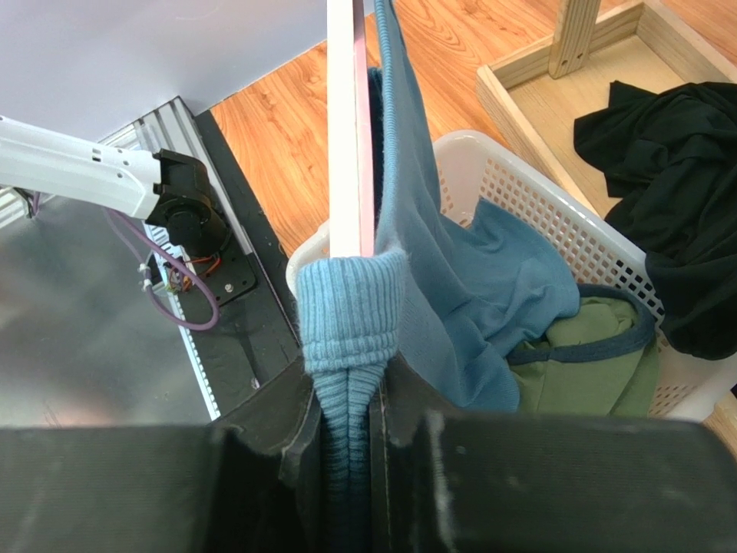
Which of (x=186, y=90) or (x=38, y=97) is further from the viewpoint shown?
(x=186, y=90)

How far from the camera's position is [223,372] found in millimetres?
588

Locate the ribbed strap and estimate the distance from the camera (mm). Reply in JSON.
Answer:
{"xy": [355, 311], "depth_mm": 99}

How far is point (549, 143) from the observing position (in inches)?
24.63

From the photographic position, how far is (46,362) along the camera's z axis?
0.66 m

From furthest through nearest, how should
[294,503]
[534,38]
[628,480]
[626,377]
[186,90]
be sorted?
[186,90], [534,38], [626,377], [294,503], [628,480]

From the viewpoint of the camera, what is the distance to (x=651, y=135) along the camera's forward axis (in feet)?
1.76

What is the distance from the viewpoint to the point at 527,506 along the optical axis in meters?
0.03

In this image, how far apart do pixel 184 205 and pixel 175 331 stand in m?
0.18

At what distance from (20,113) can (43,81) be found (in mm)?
65

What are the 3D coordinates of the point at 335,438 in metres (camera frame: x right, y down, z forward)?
(-0.006, 0.031, 0.094)

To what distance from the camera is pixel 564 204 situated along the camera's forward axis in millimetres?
476

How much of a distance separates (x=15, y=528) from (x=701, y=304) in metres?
0.36

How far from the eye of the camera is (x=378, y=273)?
0.10 metres

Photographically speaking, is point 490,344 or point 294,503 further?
point 490,344

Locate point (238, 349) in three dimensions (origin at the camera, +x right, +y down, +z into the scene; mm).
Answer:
(-159, 88, 597)

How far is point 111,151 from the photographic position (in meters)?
0.51

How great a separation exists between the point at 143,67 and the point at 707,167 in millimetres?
762
